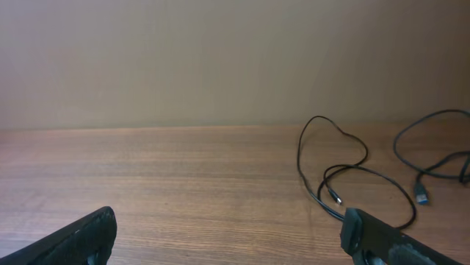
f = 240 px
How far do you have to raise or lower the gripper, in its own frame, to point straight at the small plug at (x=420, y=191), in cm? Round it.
16 centimetres down

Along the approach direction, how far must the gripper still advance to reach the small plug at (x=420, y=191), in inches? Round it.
Approximately 9 inches

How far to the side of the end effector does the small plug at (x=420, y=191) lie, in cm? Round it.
28 centimetres to the right

